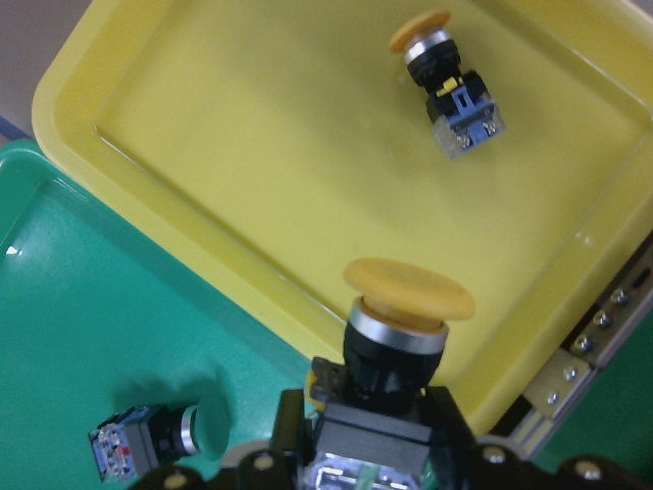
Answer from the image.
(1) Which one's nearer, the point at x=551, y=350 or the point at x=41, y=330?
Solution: the point at x=551, y=350
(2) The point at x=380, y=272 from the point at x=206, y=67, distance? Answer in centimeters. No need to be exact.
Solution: ~22 cm
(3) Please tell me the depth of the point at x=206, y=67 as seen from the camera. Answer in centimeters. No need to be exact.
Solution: ~30 cm
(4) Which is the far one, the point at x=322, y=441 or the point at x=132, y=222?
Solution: the point at x=132, y=222
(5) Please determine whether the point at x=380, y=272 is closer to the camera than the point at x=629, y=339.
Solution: yes
